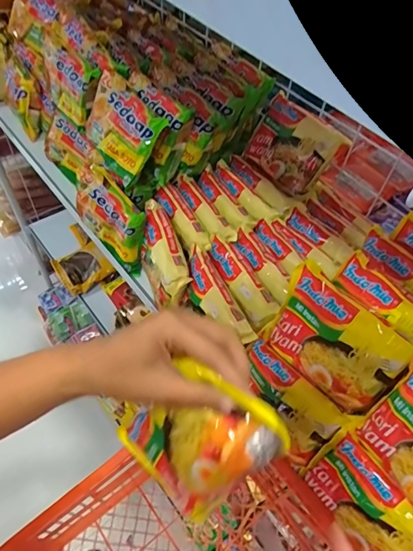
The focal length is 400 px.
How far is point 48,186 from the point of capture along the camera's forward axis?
116.2 centimetres

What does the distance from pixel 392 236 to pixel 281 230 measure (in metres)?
0.141

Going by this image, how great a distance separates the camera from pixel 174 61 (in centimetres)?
57.7

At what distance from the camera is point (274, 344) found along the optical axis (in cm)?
43.4

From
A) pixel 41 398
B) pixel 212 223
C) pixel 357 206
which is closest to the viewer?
pixel 41 398

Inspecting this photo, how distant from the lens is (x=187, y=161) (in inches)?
22.03

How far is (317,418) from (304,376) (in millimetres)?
42

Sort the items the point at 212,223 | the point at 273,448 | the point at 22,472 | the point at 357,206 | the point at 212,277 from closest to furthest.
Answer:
1. the point at 273,448
2. the point at 212,277
3. the point at 212,223
4. the point at 357,206
5. the point at 22,472

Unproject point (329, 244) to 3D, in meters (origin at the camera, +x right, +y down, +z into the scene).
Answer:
(0.163, -0.041, 0.527)

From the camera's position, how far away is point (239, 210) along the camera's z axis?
536 millimetres

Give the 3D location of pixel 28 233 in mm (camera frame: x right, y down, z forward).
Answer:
(-512, -121, 1150)

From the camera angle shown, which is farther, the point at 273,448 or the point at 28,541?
the point at 28,541

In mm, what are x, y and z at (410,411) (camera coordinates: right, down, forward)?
(168, 112, 329)

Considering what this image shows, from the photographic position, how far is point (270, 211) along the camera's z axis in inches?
21.69

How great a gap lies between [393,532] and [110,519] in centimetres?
33.5

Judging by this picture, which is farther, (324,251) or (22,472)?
(22,472)

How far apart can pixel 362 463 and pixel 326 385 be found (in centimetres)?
7.3

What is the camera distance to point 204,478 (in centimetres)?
28.2

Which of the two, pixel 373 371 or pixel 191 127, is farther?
pixel 191 127

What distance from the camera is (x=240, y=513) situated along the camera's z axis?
0.505m

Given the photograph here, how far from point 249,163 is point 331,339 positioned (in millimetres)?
316

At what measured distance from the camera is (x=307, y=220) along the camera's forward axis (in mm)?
545

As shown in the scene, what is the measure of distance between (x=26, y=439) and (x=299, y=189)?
115.5 centimetres
